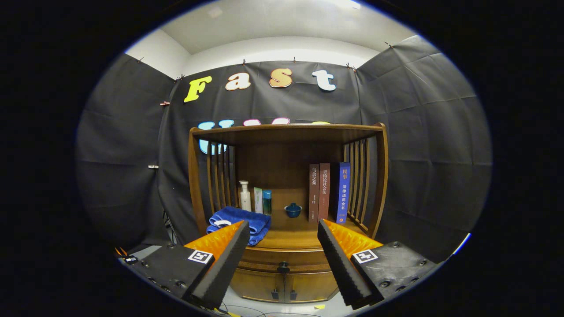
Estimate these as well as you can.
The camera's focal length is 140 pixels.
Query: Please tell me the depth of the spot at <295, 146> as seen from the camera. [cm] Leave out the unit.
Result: 68.5
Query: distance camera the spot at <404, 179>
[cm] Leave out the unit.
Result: 67.1
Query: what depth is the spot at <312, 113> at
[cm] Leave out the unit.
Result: 103.6
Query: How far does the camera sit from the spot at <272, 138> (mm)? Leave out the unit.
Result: 491
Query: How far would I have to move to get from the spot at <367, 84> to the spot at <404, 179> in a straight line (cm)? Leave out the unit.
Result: 98.5
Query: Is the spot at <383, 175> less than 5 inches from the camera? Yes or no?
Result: no
